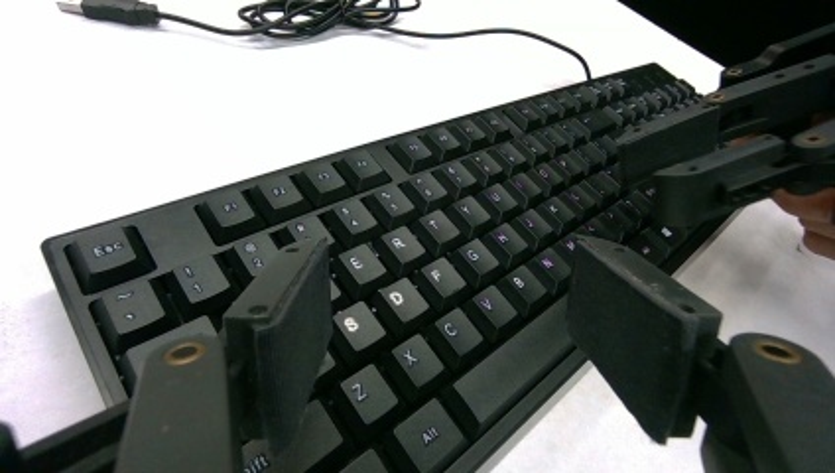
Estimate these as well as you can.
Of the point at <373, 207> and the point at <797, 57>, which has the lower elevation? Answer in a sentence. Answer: It's the point at <373, 207>.
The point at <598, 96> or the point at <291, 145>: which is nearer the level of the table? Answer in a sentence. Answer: The point at <291, 145> is lower.
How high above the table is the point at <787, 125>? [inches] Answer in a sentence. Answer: Its height is 3.2 inches.
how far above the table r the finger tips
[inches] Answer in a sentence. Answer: The tips are 2.3 inches up.
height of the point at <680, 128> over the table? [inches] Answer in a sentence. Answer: Its height is 2.9 inches.
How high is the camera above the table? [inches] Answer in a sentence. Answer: The camera is at 5.6 inches.
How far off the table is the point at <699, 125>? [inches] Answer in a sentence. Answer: Its height is 3.0 inches.
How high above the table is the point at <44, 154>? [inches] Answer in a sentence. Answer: Its height is 0.0 inches.
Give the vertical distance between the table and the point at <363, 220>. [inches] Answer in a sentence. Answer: Its height is 0.9 inches.
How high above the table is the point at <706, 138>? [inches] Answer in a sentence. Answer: Its height is 2.8 inches.
